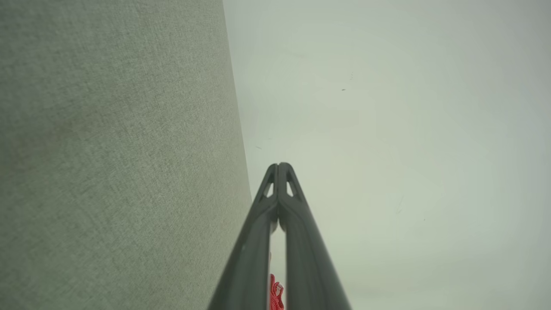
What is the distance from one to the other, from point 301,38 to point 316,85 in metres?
0.10

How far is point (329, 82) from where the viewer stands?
1.416 feet

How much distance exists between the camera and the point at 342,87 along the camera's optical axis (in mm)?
433

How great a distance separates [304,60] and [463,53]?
32.0cm

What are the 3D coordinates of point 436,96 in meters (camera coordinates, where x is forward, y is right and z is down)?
(0.416, 0.331, -0.139)

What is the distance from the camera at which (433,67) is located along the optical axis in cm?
39.8

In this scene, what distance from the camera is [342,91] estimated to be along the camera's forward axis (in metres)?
0.44

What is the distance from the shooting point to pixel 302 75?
43.5cm

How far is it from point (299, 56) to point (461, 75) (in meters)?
0.33

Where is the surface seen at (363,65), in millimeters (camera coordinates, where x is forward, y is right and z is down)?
(421, 180, -202)

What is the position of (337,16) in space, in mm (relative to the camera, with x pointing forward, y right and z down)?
(391, 119, -284)

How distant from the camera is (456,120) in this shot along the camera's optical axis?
0.43 meters

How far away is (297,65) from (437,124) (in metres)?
0.33

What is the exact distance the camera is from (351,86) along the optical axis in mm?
433

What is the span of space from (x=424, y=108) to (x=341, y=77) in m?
0.19

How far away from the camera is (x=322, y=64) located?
0.42 meters

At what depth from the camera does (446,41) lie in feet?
1.30
